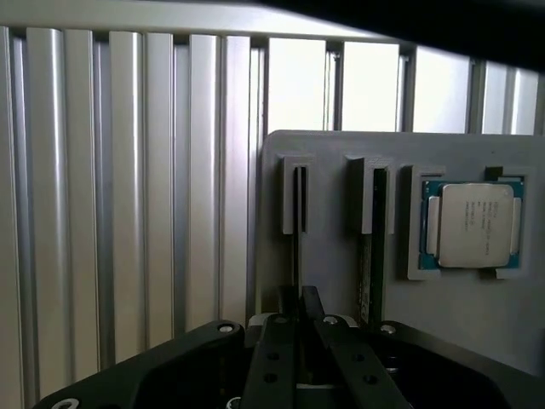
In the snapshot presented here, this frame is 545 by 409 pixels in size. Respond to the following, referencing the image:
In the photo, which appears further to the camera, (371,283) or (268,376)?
(371,283)

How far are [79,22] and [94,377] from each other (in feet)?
0.555

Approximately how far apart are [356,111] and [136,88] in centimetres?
11.5

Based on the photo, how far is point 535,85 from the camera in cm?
18.5

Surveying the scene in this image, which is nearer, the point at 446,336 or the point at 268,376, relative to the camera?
the point at 268,376

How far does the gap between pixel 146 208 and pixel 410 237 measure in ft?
0.446

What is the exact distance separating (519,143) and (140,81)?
203 millimetres

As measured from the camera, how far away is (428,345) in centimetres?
9.4

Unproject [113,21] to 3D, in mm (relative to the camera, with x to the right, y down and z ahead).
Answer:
(-80, -94, 167)

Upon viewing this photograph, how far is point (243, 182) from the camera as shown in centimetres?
17.7

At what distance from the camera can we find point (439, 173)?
6.39 inches

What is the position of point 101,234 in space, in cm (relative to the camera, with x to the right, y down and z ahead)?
(-9.1, 1.4, 17.7)

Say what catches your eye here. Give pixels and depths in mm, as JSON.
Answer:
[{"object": "ram", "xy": [297, 214], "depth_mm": 148}, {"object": "CPU", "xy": [473, 225], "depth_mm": 163}]

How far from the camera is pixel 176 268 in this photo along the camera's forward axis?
18.0 centimetres

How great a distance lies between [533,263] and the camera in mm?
182

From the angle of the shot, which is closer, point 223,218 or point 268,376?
point 268,376

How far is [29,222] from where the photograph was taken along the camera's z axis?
0.575 feet

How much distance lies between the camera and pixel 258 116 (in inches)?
6.99
